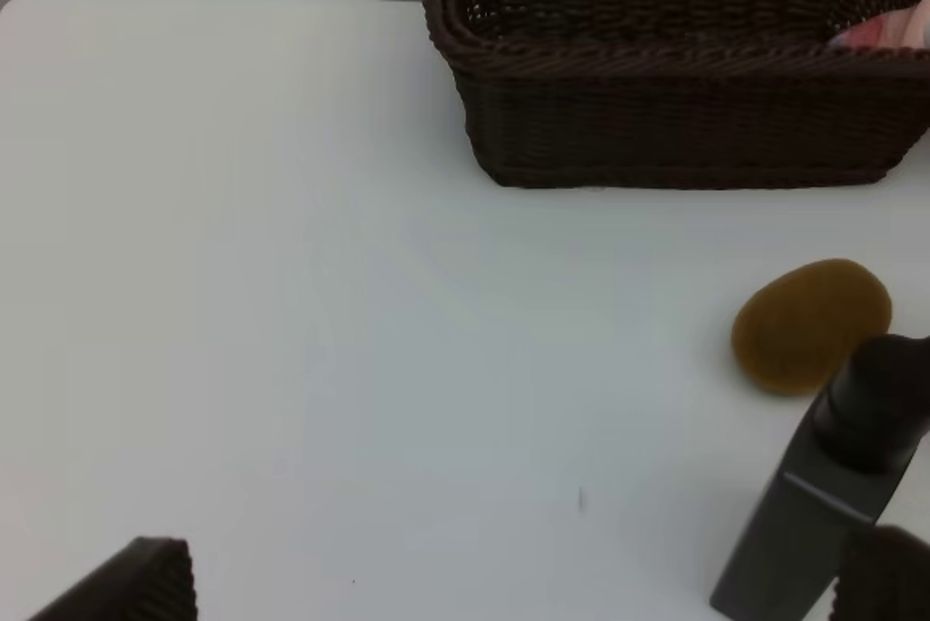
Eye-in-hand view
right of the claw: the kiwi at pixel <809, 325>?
Yes.

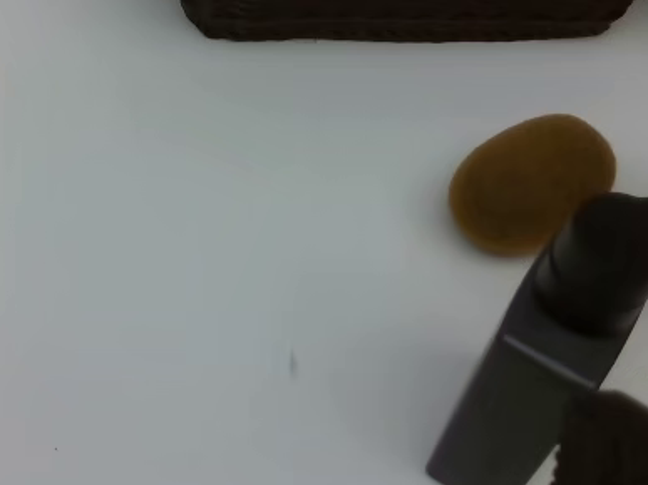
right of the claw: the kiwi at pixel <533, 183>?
Yes.

